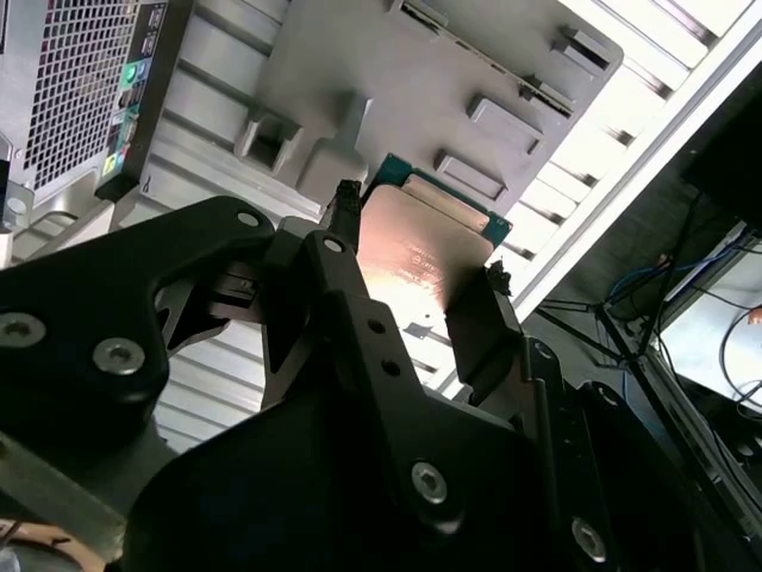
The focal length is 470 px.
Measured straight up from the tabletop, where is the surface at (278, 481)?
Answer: 33.3 cm
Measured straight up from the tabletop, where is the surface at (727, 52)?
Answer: 0.0 cm
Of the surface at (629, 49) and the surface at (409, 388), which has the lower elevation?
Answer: the surface at (629, 49)
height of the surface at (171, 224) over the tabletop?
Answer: 28.7 cm
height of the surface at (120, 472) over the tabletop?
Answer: 33.3 cm
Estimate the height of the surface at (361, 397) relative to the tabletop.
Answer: 31.9 cm
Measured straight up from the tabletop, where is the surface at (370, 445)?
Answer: 32.7 cm
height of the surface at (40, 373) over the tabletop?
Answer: 32.9 cm
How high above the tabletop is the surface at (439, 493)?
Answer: 33.3 cm
